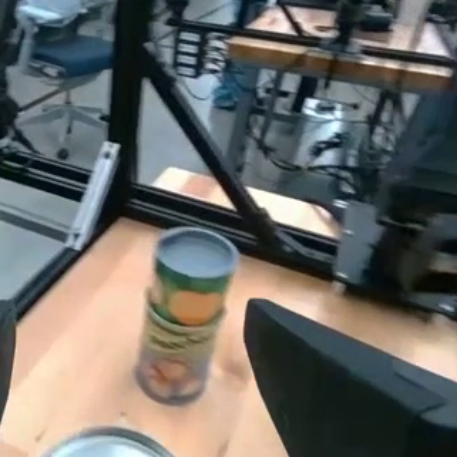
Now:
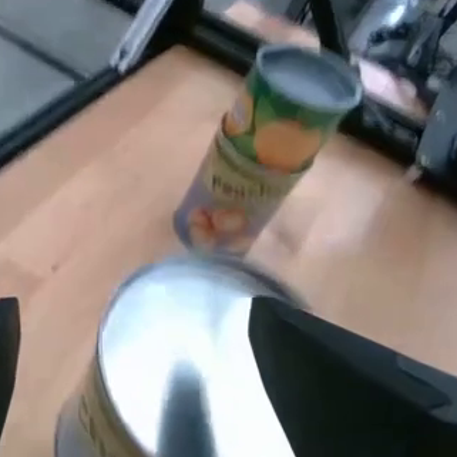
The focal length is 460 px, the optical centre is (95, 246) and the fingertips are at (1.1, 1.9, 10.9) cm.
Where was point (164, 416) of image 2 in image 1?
out of view
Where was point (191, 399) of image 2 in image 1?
out of view
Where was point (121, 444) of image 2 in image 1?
out of view
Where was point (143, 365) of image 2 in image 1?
out of view
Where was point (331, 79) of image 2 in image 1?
[216, 249]
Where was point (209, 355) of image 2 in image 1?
out of view
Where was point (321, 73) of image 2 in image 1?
[208, 246]
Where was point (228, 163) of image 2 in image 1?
[158, 325]
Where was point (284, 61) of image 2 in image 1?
[178, 244]
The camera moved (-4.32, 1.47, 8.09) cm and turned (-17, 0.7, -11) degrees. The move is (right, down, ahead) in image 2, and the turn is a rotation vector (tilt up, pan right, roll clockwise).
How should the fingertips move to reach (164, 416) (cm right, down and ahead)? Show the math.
In image 1: out of view, so can't triangulate
Estimated depth: about 10.5 cm
Right of the camera = (x - centre x) * depth / focal length = (164 - 95) * 10.5 / 460 = 1.6 cm
Down from the camera = (y - centre y) * depth / focal length = (416 - 246) * 10.5 / 460 = 3.9 cm
From the fingertips = (right, down, depth) - fingertips = (1.6, 3.9, 10.5) - (1.1, 1.9, 10.9) = (0.5, 2.0, -0.4) cm
Between the fingers? maybe
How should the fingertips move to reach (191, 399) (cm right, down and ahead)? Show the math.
In image 1: out of view, so can't triangulate
Estimated depth: about 10.8 cm
Right of the camera = (x - centre x) * depth / focal length = (191 - 95) * 10.8 / 460 = 2.3 cm
Down from the camera = (y - centre y) * depth / focal length = (399 - 246) * 10.8 / 460 = 3.6 cm
From the fingertips = (right, down, depth) - fingertips = (2.3, 3.6, 10.8) - (1.1, 1.9, 10.9) = (1.2, 1.7, -0.1) cm
Between the fingers? maybe
